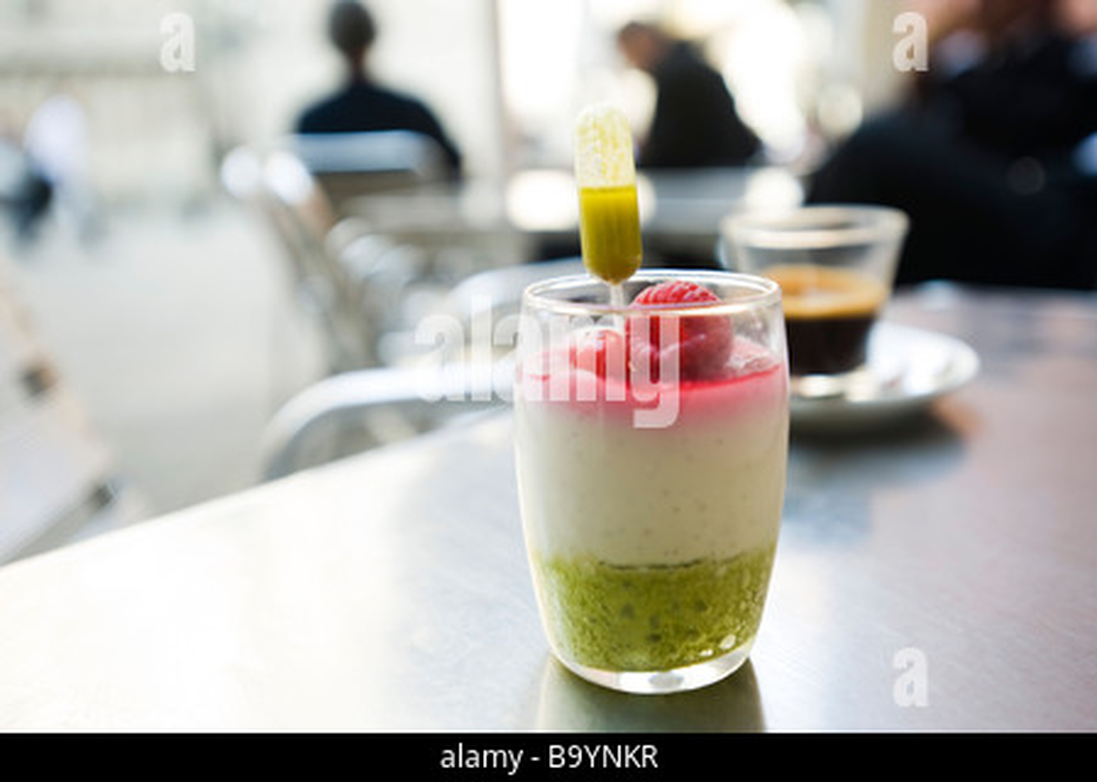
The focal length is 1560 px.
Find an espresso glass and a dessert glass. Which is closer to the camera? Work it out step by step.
Espresso glass: at (824, 277), depth ≈ 52.2 cm
Dessert glass: at (653, 472), depth ≈ 34.3 cm
Comparison: 34.3 < 52.2
Answer: dessert glass
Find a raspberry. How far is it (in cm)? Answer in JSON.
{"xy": [680, 333], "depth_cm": 33.8}
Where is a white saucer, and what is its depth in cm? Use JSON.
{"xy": [885, 380], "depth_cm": 52.2}
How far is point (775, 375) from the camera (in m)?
0.353
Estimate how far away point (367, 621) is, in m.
0.377
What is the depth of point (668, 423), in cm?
34.2
